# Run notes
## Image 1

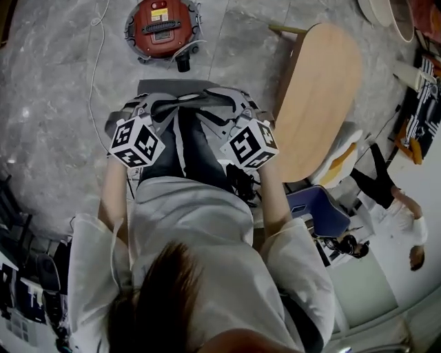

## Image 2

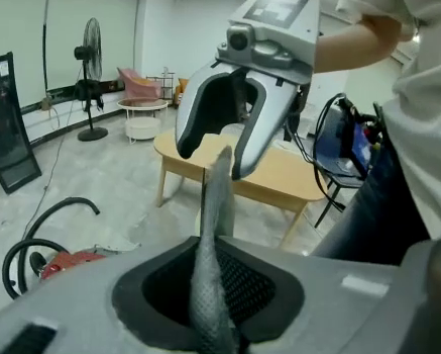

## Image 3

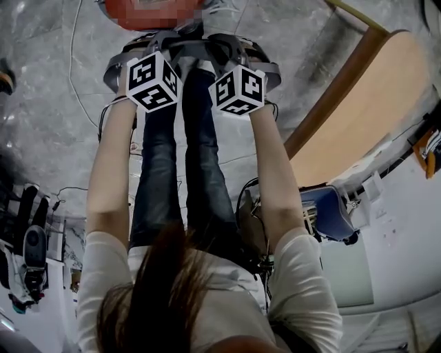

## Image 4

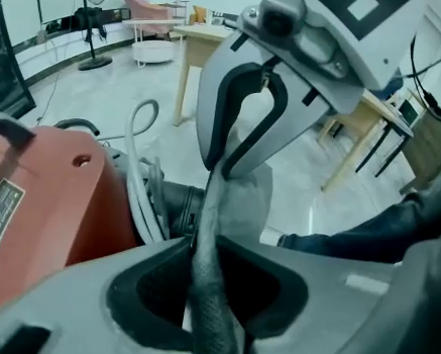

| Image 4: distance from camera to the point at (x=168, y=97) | 904 millimeters |
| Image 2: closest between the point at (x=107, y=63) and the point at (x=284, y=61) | the point at (x=284, y=61) |
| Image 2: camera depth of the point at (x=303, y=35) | 99 millimeters |
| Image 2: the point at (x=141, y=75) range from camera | 2408 millimeters |
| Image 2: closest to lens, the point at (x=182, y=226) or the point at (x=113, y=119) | the point at (x=182, y=226) |
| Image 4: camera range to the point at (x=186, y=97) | 933 millimeters |
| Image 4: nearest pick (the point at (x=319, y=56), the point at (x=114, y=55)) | the point at (x=319, y=56) |
